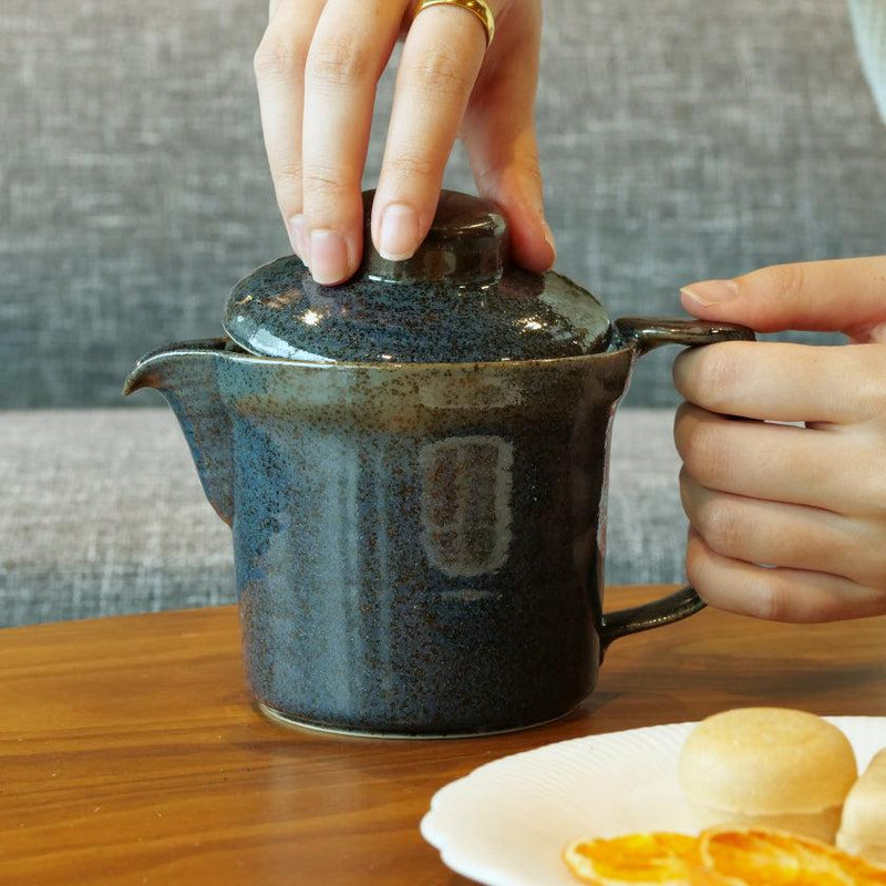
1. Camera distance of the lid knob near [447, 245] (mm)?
518 millimetres
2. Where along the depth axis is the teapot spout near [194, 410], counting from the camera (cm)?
54.2 centimetres
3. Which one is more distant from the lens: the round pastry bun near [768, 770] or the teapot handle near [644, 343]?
the teapot handle
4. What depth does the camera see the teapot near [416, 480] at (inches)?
19.7 inches
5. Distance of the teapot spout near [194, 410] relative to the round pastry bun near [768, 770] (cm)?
19.1 centimetres
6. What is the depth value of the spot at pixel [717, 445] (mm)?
557 millimetres
